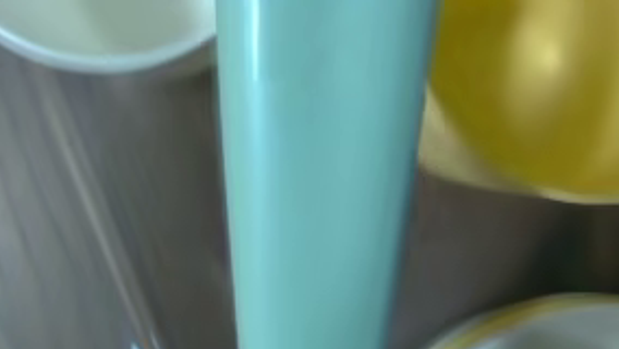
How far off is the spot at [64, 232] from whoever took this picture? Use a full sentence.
The distance from the camera to the spot at [64, 232] is 22.1 centimeters.

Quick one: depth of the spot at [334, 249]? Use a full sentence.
Seen from the camera, the spot at [334, 249] lies at a depth of 6.7 centimeters.

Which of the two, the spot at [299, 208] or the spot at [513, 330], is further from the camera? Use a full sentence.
When the spot at [299, 208] and the spot at [513, 330] are compared by camera distance, the farther is the spot at [513, 330].

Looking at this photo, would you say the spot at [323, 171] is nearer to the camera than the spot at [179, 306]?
yes

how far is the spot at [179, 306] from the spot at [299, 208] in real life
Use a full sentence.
The distance of the spot at [299, 208] from the spot at [179, 306] is about 16.6 centimeters.

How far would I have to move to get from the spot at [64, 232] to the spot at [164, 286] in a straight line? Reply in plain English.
Straight-line distance, the spot at [64, 232] to the spot at [164, 286]: 3.6 centimeters.

